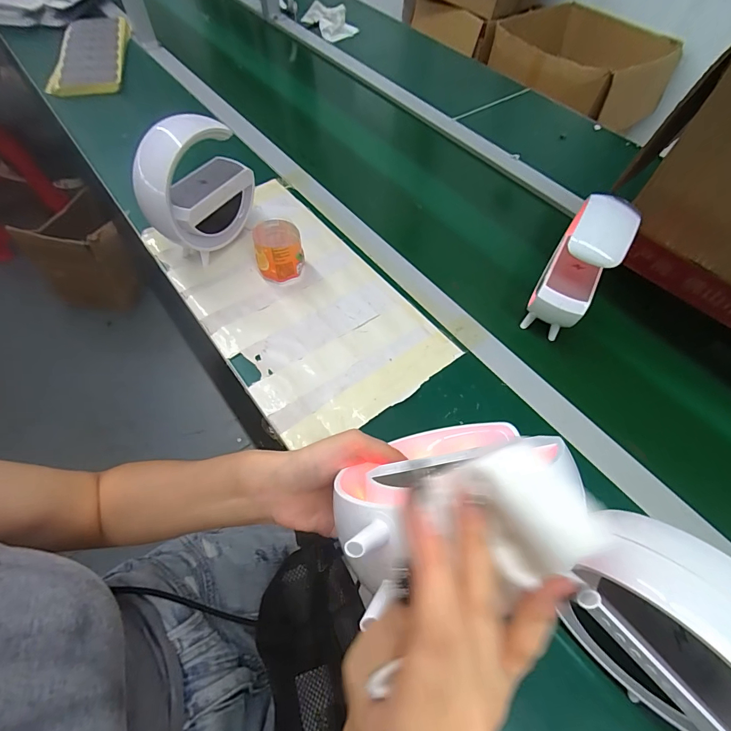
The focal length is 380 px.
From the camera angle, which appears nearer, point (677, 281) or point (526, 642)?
point (526, 642)

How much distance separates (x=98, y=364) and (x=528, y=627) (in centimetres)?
154.6

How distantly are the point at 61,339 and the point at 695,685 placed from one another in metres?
1.710

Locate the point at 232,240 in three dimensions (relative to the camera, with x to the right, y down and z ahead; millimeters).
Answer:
(-192, -180, 556)

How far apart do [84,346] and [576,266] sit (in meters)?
1.513

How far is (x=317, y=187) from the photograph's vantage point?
2.148 feet

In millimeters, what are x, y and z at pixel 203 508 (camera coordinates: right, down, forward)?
(-129, 114, 306)

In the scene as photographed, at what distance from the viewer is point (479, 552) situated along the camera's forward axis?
16.5 cm

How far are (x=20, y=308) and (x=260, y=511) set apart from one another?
164.7cm

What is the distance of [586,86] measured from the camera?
4.360 ft

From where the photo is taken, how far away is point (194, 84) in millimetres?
808

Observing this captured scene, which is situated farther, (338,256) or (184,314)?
(184,314)

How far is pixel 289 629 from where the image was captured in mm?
421

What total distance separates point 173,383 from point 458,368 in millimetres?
1173

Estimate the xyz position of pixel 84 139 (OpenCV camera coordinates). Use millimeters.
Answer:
(-504, -406, 692)

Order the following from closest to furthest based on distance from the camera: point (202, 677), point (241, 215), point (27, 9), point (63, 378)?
point (202, 677) < point (241, 215) < point (27, 9) < point (63, 378)

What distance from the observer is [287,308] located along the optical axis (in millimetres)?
505

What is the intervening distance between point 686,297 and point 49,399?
1729 millimetres

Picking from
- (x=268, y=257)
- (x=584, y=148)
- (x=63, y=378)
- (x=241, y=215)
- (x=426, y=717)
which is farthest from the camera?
(x=63, y=378)

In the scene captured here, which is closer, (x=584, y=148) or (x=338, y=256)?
(x=338, y=256)

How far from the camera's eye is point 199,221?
484mm

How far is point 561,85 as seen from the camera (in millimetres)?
1374

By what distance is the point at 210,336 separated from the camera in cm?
47.7
